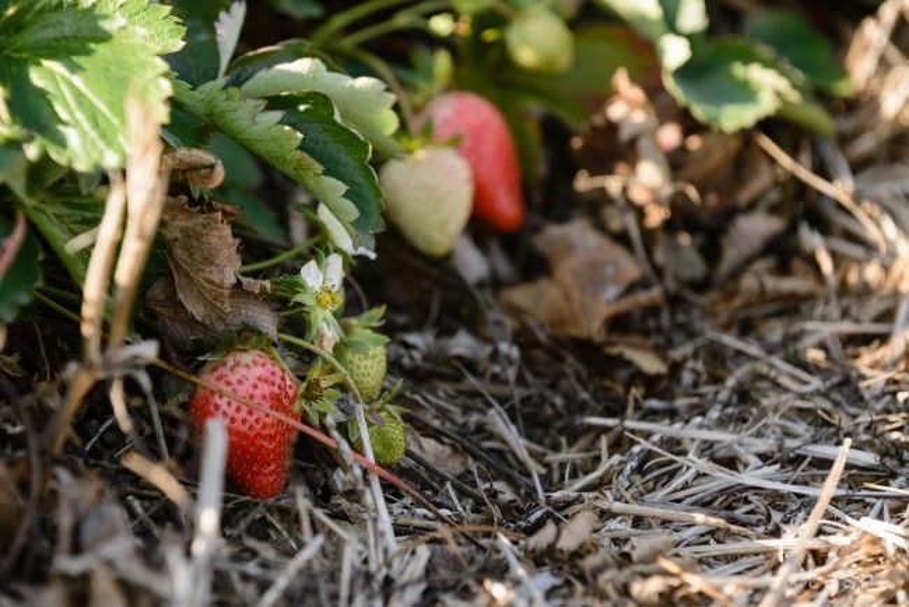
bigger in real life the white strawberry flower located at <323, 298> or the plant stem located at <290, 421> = plant stem
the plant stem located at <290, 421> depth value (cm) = 41
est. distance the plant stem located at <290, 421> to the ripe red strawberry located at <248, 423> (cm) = 1
